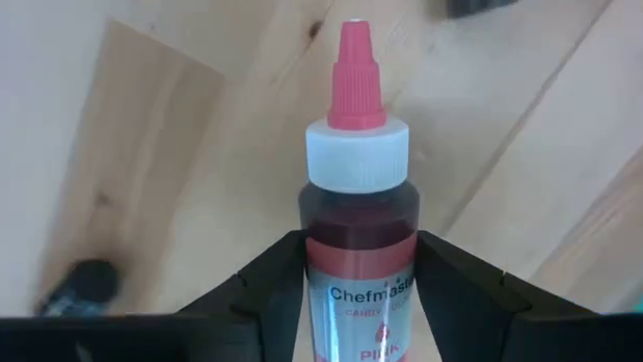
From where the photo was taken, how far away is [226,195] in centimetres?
12.1

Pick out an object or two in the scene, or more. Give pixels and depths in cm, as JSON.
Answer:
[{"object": "white collar", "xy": [357, 159], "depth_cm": 8.3}]

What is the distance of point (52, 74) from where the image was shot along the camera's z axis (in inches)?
4.20

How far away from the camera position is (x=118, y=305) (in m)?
0.14

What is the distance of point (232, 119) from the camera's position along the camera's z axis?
11.3 cm

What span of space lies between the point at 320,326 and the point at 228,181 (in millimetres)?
58

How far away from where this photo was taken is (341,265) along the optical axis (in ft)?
0.29

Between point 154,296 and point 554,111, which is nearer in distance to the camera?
point 554,111

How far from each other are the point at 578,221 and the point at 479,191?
0.143 feet

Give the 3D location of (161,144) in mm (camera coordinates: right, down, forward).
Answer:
(-54, -12, 115)

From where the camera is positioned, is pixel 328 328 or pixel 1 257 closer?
pixel 328 328

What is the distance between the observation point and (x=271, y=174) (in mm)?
119

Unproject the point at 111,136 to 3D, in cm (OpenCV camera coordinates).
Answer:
(-7.0, -1.5, 11.3)

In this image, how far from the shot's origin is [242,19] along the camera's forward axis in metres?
0.10

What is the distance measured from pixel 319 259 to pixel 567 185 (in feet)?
0.33

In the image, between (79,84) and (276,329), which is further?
(79,84)

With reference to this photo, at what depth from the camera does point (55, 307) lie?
11.7 centimetres

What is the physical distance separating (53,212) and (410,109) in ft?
0.43
